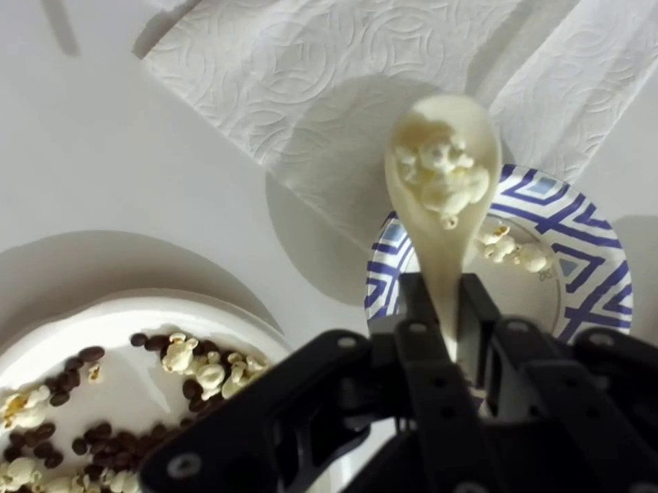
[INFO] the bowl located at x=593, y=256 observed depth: 10.9 inches
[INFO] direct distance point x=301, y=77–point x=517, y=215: 6.1 inches
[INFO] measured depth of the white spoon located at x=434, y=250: 6.2 inches
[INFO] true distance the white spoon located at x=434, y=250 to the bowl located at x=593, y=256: 6.6 inches
